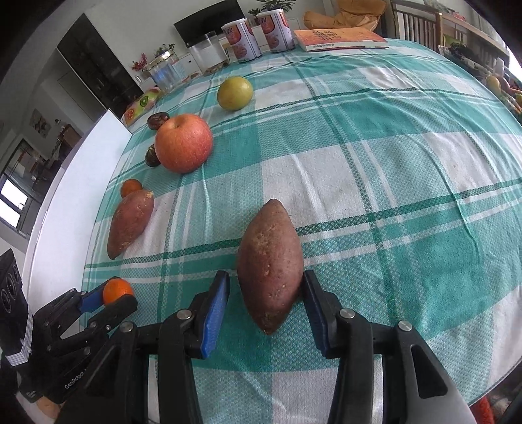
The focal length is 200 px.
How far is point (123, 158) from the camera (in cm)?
33.3
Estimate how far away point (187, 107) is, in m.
0.323
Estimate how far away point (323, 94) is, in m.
0.211
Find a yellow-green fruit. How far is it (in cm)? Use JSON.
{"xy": [235, 93], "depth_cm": 21.9}
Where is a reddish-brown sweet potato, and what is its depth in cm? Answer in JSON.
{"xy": [270, 265], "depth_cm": 10.3}
